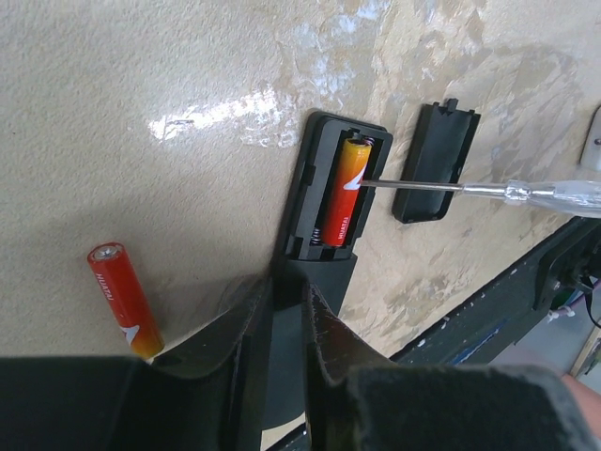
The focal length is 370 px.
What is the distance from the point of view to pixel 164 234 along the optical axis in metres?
0.12

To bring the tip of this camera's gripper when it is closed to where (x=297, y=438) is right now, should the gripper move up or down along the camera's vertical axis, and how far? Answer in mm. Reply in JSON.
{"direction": "down", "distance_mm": 104}

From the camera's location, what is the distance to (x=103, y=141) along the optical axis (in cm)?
9.8

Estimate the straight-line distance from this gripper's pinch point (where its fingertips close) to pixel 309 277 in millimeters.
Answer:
11

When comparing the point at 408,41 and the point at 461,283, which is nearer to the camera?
the point at 408,41

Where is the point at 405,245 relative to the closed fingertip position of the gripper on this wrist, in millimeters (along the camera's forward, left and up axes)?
(54, -63, 15)

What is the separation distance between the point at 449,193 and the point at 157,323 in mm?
153

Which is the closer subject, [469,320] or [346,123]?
[346,123]

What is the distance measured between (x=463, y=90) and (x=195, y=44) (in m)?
0.13

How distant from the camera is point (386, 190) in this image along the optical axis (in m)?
0.17

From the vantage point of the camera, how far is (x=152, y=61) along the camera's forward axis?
0.315 feet

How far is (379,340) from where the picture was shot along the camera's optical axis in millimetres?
232

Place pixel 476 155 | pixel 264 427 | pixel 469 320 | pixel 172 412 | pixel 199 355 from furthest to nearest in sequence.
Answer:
pixel 469 320 → pixel 476 155 → pixel 264 427 → pixel 199 355 → pixel 172 412

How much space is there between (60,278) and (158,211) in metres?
0.03

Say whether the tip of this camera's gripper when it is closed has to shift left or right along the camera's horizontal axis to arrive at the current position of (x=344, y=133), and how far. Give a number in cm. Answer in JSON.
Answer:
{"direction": "right", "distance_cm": 2.2}

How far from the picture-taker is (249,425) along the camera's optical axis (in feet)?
0.27

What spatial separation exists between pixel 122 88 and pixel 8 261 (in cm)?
5.5

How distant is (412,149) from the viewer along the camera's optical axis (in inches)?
6.61

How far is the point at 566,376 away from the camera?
2.162 ft

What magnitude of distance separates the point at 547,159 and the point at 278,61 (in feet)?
0.76

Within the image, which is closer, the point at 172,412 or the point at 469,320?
the point at 172,412

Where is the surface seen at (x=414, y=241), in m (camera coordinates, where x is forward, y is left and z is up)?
(0.206, -0.061, -0.007)

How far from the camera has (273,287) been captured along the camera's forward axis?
0.15 m

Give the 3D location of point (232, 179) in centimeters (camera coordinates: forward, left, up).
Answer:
(12.5, 2.5, 1.7)

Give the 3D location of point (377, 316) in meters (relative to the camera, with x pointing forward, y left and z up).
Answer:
(0.218, -0.043, -0.052)

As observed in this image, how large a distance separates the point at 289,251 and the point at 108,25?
0.09 metres

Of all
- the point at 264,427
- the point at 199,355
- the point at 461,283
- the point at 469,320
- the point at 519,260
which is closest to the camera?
the point at 199,355
